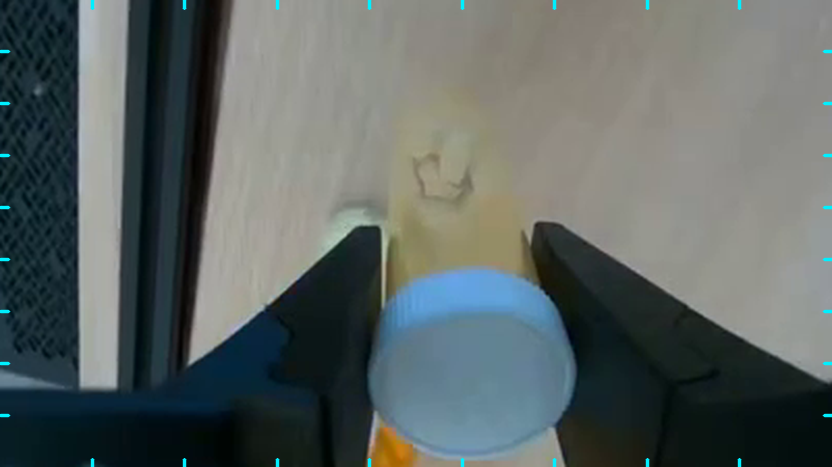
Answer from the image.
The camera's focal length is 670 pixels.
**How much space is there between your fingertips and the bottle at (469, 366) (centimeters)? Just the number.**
3.3

